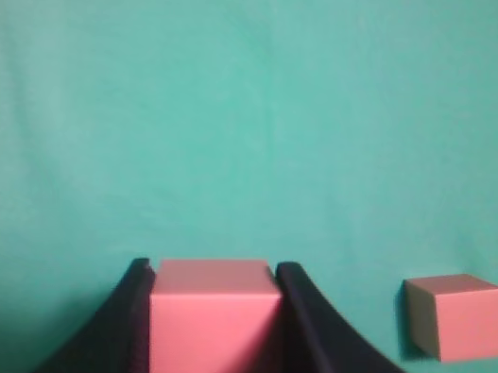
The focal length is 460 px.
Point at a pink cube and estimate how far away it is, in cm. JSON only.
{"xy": [458, 321], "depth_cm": 21.6}
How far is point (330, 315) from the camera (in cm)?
9.1
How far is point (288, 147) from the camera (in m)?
0.242
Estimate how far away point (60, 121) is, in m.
0.238
